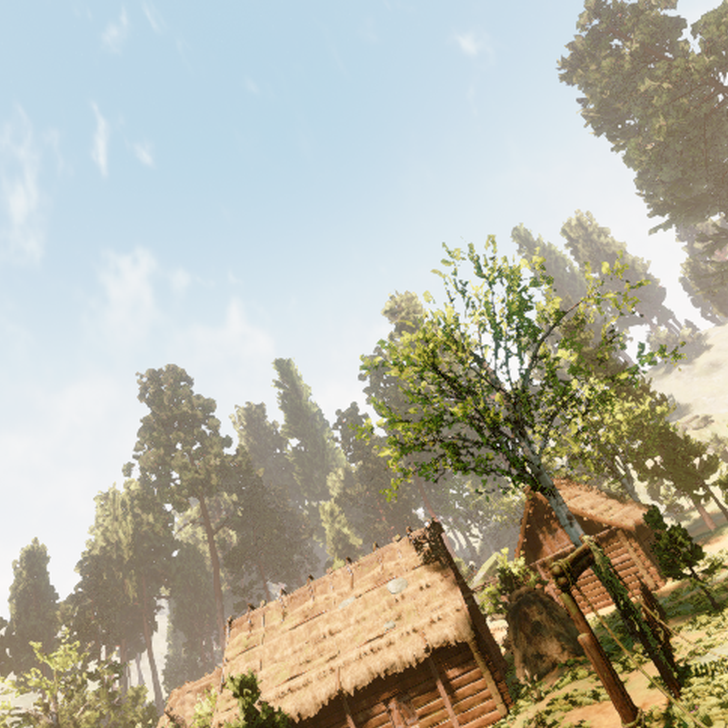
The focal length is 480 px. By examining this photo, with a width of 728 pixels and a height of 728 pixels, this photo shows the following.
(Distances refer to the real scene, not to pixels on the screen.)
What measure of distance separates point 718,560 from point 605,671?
979 inches

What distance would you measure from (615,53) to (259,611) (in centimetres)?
8587

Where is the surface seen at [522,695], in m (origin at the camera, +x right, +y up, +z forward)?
(6.28, -13.12, 19.77)

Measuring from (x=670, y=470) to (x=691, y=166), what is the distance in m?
48.7

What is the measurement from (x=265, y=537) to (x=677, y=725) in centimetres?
7035

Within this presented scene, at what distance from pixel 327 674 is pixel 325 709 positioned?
1.22 metres

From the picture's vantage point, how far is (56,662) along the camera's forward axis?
4245cm

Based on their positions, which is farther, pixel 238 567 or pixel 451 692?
pixel 238 567

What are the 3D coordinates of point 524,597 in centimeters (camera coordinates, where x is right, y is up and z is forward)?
(700, -1021, 2162)

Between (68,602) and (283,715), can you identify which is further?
(68,602)

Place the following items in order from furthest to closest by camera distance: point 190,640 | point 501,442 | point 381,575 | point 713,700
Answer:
point 190,640 > point 381,575 > point 501,442 > point 713,700

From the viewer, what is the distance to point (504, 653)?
31.3 metres

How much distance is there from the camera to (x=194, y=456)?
78760 millimetres

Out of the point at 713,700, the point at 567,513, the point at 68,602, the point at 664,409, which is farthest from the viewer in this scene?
the point at 68,602

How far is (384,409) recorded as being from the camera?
20054 millimetres

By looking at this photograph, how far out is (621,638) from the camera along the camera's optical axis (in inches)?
863

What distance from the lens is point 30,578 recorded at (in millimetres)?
74313

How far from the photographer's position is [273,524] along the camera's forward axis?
7769 cm

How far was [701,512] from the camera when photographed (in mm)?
45585

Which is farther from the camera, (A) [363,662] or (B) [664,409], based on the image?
(B) [664,409]

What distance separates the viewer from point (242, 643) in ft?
82.8

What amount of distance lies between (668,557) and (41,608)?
87049 mm

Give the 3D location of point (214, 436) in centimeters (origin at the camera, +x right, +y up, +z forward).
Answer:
(-2455, -1183, 7931)
